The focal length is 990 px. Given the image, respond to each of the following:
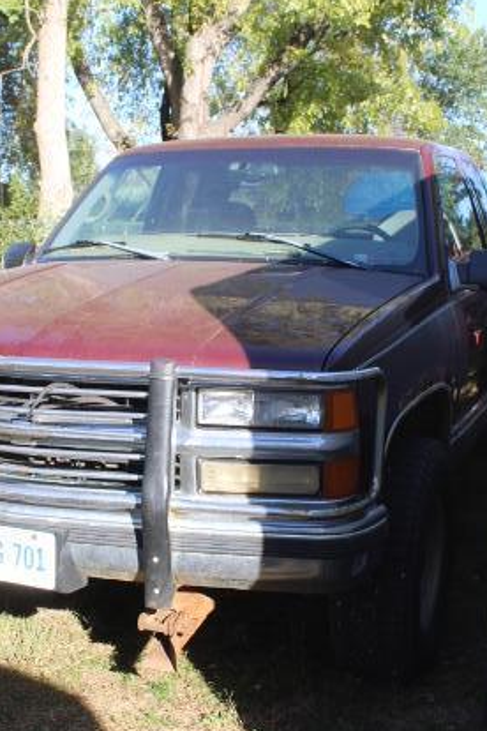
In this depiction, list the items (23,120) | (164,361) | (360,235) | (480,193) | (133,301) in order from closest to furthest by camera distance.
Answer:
(164,361) < (133,301) < (360,235) < (480,193) < (23,120)

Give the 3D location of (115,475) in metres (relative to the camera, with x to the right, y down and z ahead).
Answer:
(-0.38, 0.33, 2.96)

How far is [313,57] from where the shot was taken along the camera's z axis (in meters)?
19.3

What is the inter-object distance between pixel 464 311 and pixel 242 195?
109 cm

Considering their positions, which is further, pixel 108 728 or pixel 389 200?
pixel 389 200

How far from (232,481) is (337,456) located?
319 millimetres

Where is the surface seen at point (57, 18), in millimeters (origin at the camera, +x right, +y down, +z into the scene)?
(-2456, -4572, 12980)

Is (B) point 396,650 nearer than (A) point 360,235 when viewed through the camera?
Yes

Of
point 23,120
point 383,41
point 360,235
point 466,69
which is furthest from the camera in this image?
point 466,69

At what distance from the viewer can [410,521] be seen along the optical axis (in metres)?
3.25

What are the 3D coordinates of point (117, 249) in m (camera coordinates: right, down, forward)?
(-0.54, -0.49, 4.22)

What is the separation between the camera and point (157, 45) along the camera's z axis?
16.6 metres

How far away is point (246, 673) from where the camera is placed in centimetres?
362

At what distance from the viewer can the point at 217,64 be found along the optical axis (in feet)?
60.4

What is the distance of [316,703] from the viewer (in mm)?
3405

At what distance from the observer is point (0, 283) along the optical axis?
12.7 ft

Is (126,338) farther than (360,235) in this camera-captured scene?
No

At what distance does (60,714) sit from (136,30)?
18085 millimetres

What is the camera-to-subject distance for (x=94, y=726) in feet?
10.6

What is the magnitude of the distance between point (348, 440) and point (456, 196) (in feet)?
7.57

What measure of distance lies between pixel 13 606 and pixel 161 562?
4.84 ft

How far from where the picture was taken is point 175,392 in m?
2.83

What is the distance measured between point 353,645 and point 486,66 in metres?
43.0
